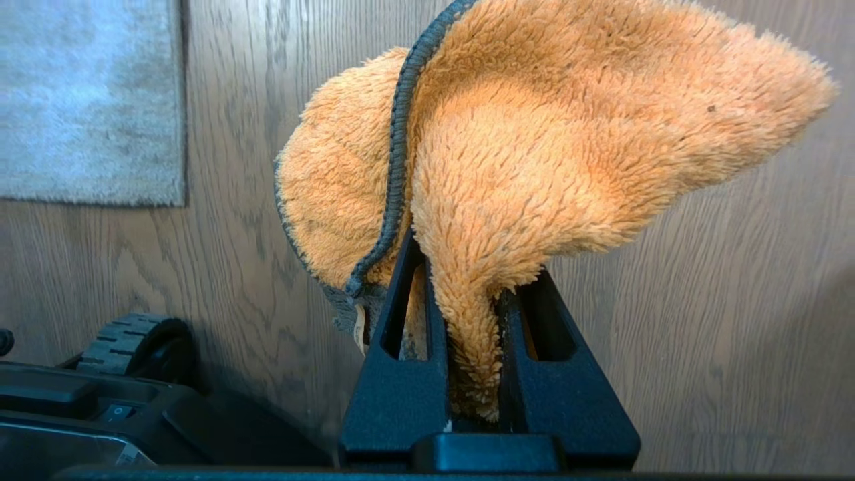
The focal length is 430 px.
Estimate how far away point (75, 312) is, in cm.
55.2
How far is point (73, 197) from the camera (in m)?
0.50
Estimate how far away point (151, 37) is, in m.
0.47
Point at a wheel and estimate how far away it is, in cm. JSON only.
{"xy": [141, 348], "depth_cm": 44.6}
